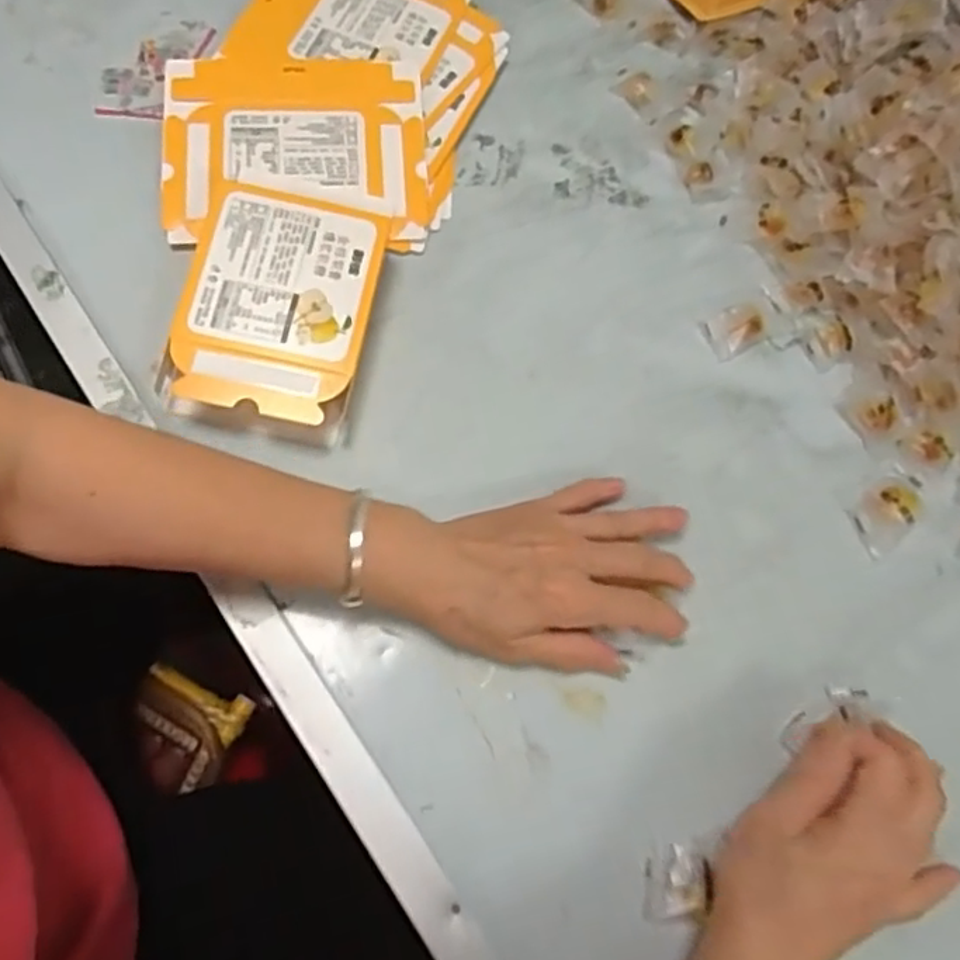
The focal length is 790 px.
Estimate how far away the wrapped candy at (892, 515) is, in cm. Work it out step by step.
Edges: (919, 480), (861, 541)
Real size ≈ 4.8 cm
Size in the image = √((919 - 861)² + (541 - 480)²) = 84 px
Distance from the camera = focal length · real size / size in the image = 790 · 4.8 / 84 = 45.1 cm
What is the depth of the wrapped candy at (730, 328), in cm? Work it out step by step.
Edges: (708, 345), (765, 313)
Real size ≈ 4.1 cm
Size in the image = √((765 - 708)² + (345 - 313)²) = 65 px
Distance from the camera = focal length · real size / size in the image = 790 · 4.1 / 65 = 49.8 cm
